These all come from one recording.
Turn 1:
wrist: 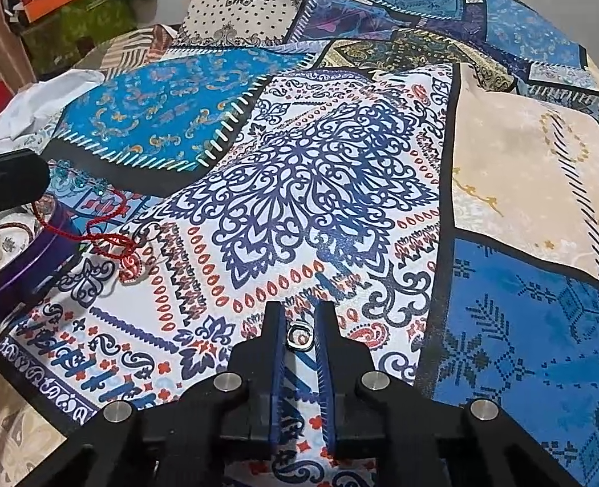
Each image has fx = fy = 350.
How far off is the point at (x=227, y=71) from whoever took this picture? Around 351 millimetres.
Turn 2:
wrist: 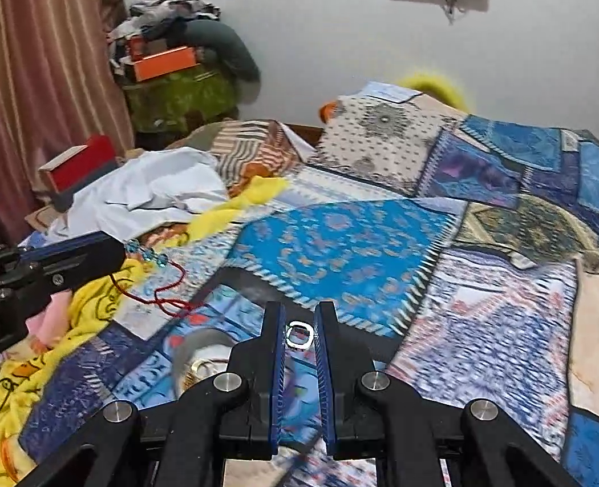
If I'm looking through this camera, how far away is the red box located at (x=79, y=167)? Roughly 1031 millimetres.
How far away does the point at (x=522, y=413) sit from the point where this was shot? The depth is 191 millimetres.
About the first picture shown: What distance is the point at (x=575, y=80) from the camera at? It's about 369 millimetres away.
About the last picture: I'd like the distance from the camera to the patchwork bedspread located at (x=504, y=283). The camera is 322 millimetres from the patchwork bedspread located at (x=504, y=283).
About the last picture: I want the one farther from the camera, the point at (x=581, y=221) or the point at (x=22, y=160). I think the point at (x=22, y=160).
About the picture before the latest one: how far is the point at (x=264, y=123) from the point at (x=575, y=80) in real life About 484 millimetres apart.
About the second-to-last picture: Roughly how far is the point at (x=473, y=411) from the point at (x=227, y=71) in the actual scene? The distance is about 384 millimetres.
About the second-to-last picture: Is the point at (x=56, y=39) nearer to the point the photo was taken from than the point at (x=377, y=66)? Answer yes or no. no
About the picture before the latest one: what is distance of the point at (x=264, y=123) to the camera Depth: 267 millimetres.
